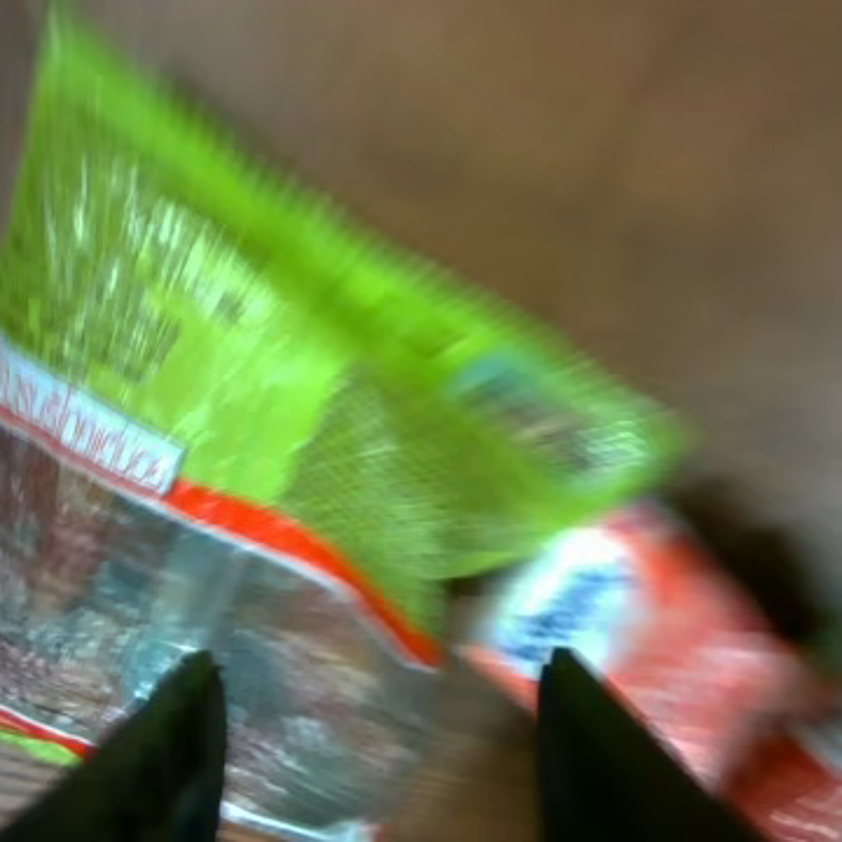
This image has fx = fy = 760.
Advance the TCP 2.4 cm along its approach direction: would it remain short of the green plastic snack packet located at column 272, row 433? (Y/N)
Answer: Y
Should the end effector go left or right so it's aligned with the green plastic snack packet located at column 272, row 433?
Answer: It's left for the green plastic snack packet located at column 272, row 433.
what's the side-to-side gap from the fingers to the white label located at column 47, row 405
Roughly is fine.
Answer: 6 cm left.
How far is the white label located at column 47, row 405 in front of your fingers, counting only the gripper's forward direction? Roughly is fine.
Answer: It's 6 cm.
